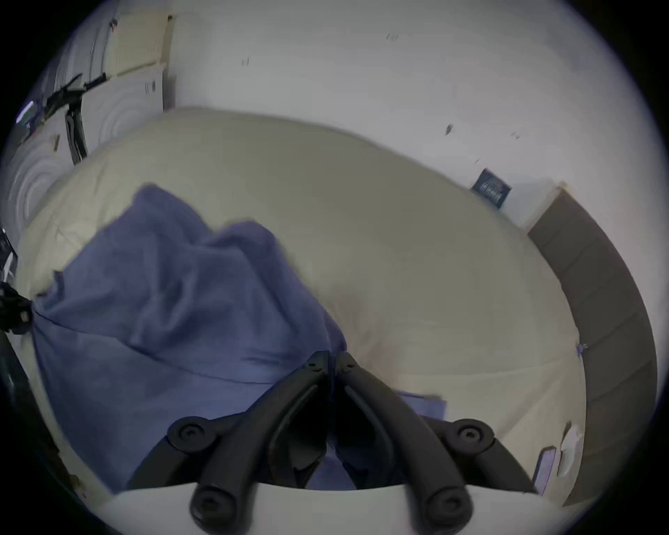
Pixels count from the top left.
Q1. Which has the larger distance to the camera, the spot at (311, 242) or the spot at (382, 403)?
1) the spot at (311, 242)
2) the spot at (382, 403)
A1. 1

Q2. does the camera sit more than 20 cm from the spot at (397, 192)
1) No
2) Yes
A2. 2

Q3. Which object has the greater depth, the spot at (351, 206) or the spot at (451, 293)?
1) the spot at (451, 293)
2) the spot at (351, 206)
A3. 2

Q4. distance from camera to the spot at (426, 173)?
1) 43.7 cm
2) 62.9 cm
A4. 2

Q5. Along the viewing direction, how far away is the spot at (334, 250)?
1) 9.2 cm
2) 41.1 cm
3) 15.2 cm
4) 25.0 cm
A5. 4

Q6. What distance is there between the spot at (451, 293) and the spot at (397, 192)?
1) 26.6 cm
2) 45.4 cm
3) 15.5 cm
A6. 1

